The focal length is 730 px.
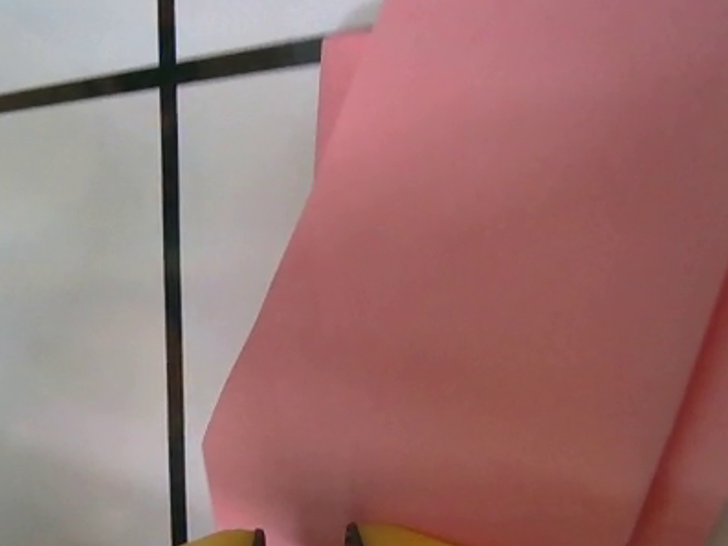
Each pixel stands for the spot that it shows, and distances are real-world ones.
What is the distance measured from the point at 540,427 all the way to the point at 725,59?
44mm

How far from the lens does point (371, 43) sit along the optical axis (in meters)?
0.096

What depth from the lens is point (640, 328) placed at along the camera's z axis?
8.2cm

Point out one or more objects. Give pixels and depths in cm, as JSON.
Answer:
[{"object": "layered sheet", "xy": [549, 217], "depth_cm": 8.6}]

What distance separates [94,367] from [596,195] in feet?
0.309

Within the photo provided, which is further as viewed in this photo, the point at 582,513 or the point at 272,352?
the point at 272,352

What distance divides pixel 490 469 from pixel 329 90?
0.180 ft

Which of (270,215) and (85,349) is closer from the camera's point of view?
(270,215)

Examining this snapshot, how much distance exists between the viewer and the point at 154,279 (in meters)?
0.122

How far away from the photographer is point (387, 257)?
9.7 cm

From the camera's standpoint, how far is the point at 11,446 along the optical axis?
14.8 centimetres

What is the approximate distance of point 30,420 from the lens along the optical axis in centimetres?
14.4

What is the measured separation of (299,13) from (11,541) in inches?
5.01

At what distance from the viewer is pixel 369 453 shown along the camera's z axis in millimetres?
99

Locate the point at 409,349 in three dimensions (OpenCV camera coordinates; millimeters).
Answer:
(6, 10, 96)

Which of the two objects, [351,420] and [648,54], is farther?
[351,420]

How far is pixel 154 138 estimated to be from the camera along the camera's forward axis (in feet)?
0.392

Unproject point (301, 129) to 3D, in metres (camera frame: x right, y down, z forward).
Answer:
(-0.009, -0.021, 0.104)
